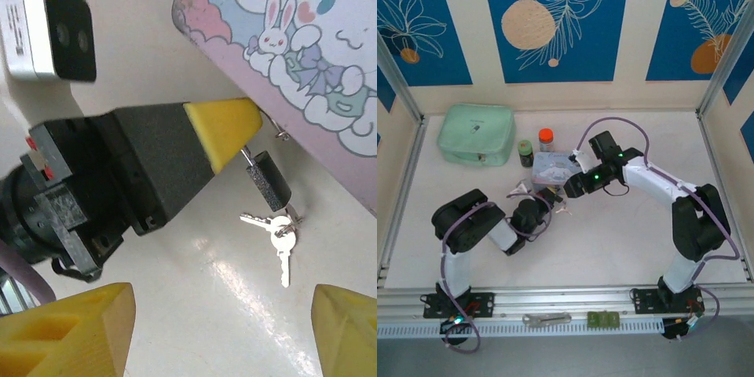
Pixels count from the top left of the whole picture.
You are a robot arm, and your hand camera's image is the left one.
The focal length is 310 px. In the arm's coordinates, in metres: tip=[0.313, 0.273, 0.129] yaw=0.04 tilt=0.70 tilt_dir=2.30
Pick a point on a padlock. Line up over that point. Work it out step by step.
Padlock: at (268, 182)
Spot straight below the gripper: (308, 252)
Error right in the picture: about -0.013 m
Error up in the picture: about 0.043 m
Picture right, in the arm's axes = (cos(yaw), sin(yaw)) = (cos(0.04), sin(0.04)) = (0.999, 0.040)
Picture up, in the arm's axes = (-sin(yaw), cos(yaw)) = (-0.040, 0.999)
Move = error right * picture right + error up * picture up = -0.013 * (0.999, 0.040) + 0.043 * (-0.040, 0.999) = (-0.015, 0.042) m
Goal = tip + move = (0.313, 0.273) + (-0.015, 0.042) = (0.298, 0.315) m
Length of the move = sqrt((-0.015)^2 + 0.042^2) = 0.045 m
Lined up before the move (within 0.02 m)? 0.045 >= 0.02, so no
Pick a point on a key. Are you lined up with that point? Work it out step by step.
Key: at (282, 234)
Spot straight below the gripper: (308, 252)
Error right in the picture: about -0.017 m
Error up in the picture: about 0.011 m
Picture right, in the arm's axes = (cos(yaw), sin(yaw)) = (cos(0.04), sin(0.04)) = (0.999, 0.040)
Picture up, in the arm's axes = (-sin(yaw), cos(yaw)) = (-0.040, 0.999)
Move = error right * picture right + error up * picture up = -0.017 * (0.999, 0.040) + 0.011 * (-0.040, 0.999) = (-0.017, 0.010) m
Goal = tip + move = (0.313, 0.273) + (-0.017, 0.010) = (0.296, 0.283) m
Length of the move = sqrt((-0.017)^2 + 0.010^2) = 0.01972 m
Lined up (within 0.02 m)? 0.01972 < 0.02, so yes
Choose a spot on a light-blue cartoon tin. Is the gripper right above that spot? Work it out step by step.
Light-blue cartoon tin: at (362, 94)
Spot straight below the gripper: (308, 252)
Error right in the picture: about 0.038 m
Error up in the picture: about 0.070 m
Picture right, in the arm's axes = (cos(yaw), sin(yaw)) = (cos(0.04), sin(0.04)) = (0.999, 0.040)
Picture up, in the arm's axes = (-sin(yaw), cos(yaw)) = (-0.040, 0.999)
Move = error right * picture right + error up * picture up = 0.038 * (0.999, 0.040) + 0.070 * (-0.040, 0.999) = (0.035, 0.071) m
Goal = tip + move = (0.313, 0.273) + (0.035, 0.071) = (0.348, 0.344) m
Length of the move = sqrt(0.035^2 + 0.071^2) = 0.079 m
Lined up (within 0.02 m)? 0.079 >= 0.02, so no
